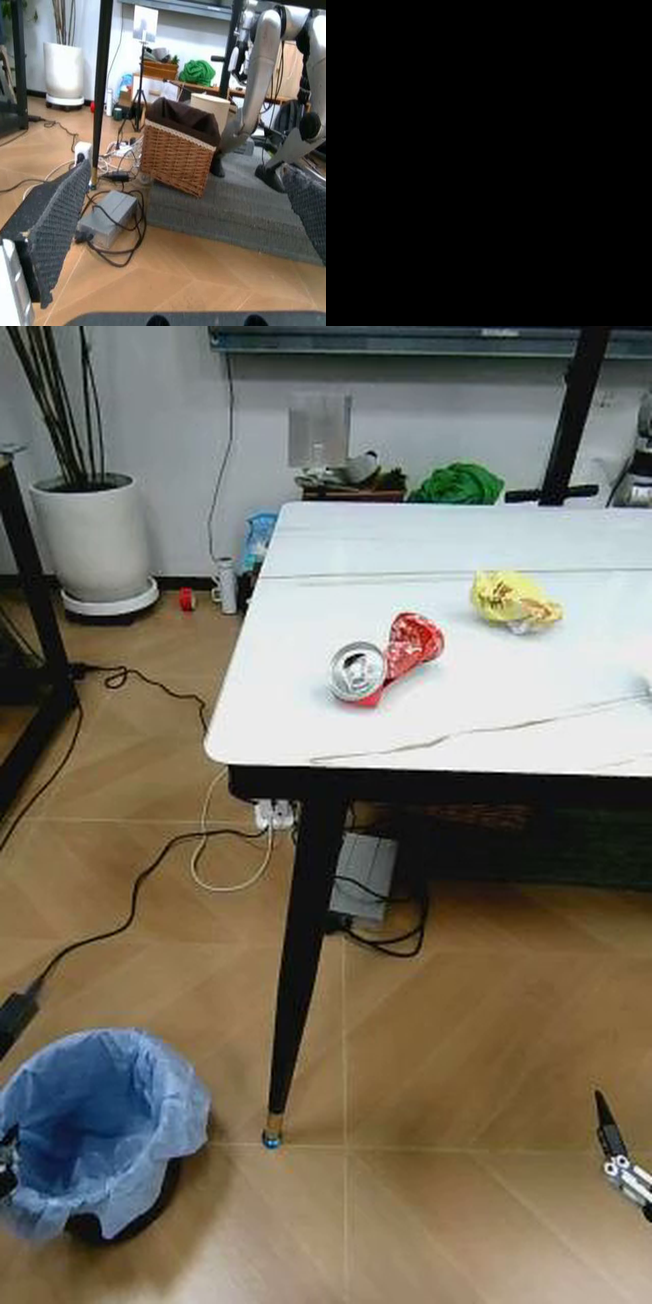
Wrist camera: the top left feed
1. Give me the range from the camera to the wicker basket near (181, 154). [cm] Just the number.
92.6
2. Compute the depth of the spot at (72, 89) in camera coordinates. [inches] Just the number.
90.6
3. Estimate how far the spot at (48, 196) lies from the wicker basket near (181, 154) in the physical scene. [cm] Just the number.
85.3
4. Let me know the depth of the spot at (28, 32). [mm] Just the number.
2559
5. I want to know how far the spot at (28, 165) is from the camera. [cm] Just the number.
123.6
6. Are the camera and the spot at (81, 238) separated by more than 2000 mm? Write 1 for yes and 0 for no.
0
